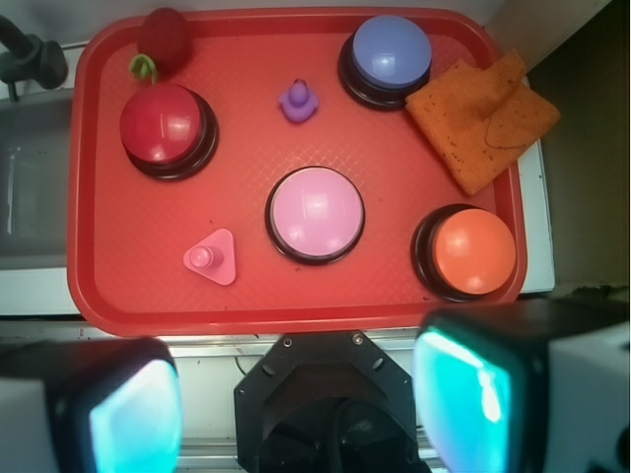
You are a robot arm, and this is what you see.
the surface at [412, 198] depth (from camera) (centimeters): 30.6
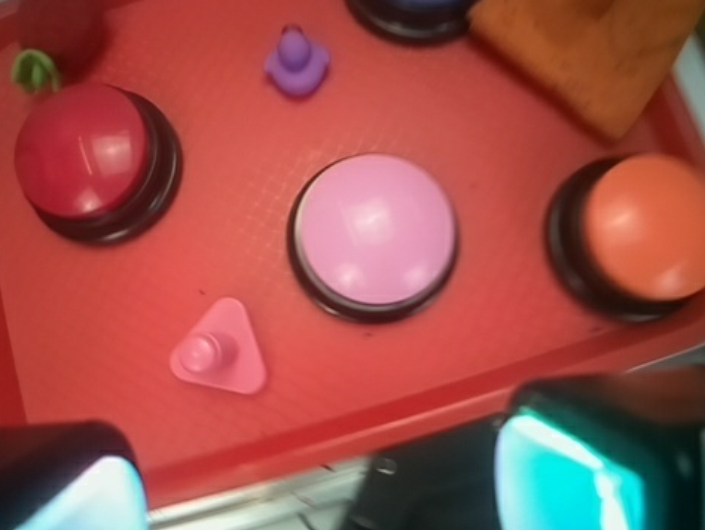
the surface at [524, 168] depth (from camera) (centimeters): 27.9
